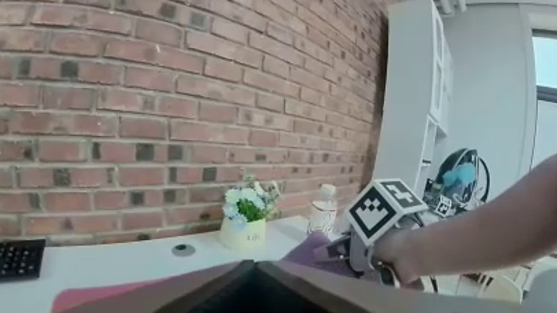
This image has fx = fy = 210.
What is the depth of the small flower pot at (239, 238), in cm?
54.8
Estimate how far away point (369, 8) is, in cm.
91.4
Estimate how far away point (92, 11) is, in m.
0.324
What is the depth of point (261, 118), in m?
0.646
